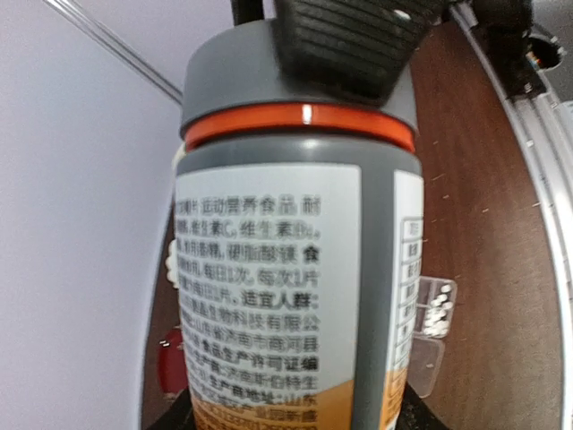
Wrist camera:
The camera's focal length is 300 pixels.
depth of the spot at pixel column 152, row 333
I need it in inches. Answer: 21.6 in
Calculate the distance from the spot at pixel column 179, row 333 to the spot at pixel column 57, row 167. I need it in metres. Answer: 0.412 m
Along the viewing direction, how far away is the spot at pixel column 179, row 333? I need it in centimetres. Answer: 49.2 cm
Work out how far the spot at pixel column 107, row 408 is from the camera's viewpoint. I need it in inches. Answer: 18.1 in
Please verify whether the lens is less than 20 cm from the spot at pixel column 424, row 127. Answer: no
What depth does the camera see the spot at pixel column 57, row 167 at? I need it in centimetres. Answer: 46.9 cm
